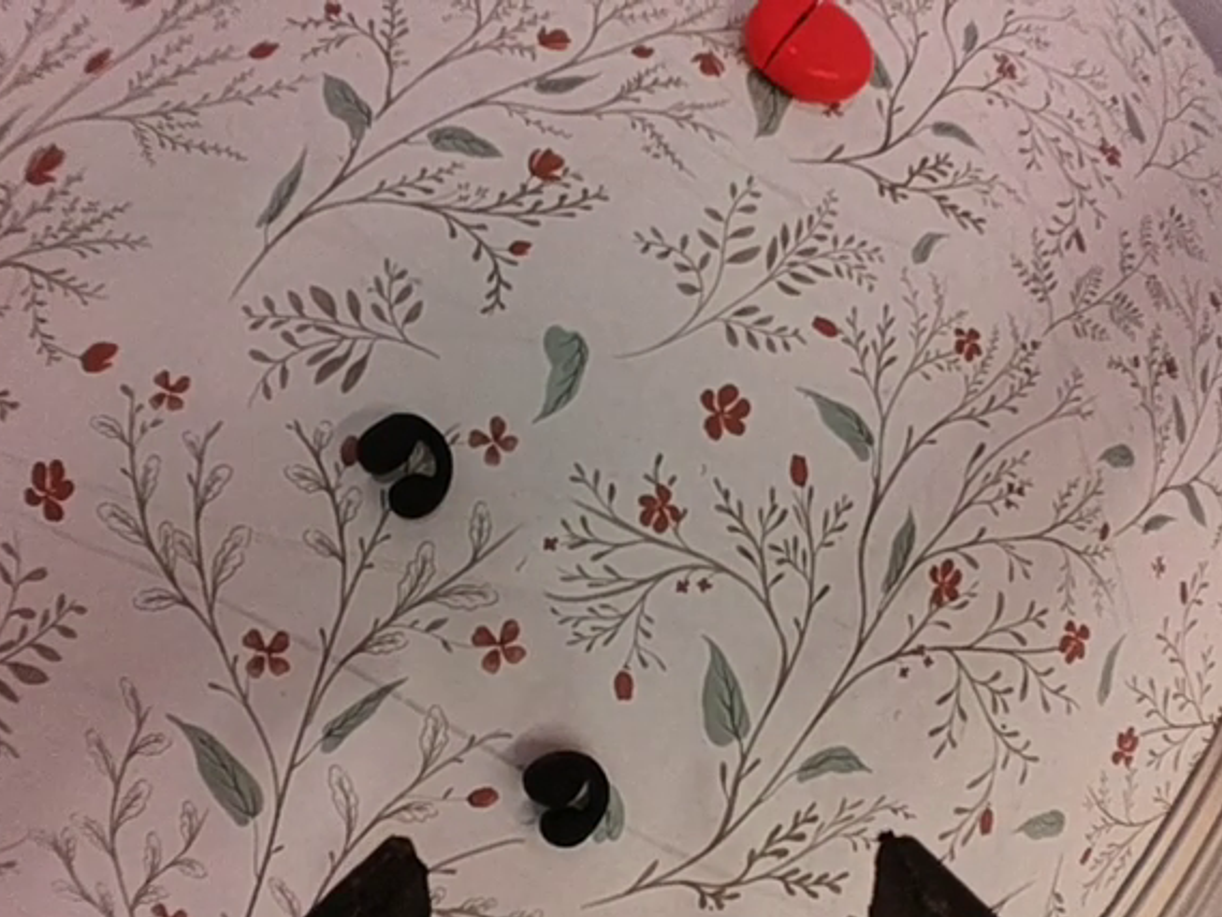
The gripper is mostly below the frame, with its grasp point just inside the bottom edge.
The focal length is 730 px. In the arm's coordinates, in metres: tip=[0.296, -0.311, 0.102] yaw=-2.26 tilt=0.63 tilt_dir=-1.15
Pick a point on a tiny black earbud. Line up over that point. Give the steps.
Tiny black earbud: pixel (565, 782)
Spot straight below the gripper: (535, 737)
Gap right in the image ~ 0.007 m
Gap up in the image ~ -0.011 m
Image right, in the arm's axes = (cos(yaw), sin(yaw)) = (cos(-2.26), sin(-2.26)) = (-0.636, -0.772)
Image up, in the arm's axes = (-sin(yaw), cos(yaw)) = (0.772, -0.636)
Move = gap right * image right + gap up * image up = 0.007 * (-0.636, -0.772) + (-0.011) * (0.772, -0.636) = (-0.013, 0.002) m
Target = tip + move = (0.296, -0.311) + (-0.013, 0.002) = (0.283, -0.309) m
Distance to move = sqrt((-0.013)**2 + 0.002**2) = 0.013 m
Lined up to begin with (within 0.02 m)? 0.013 < 0.02, so yes
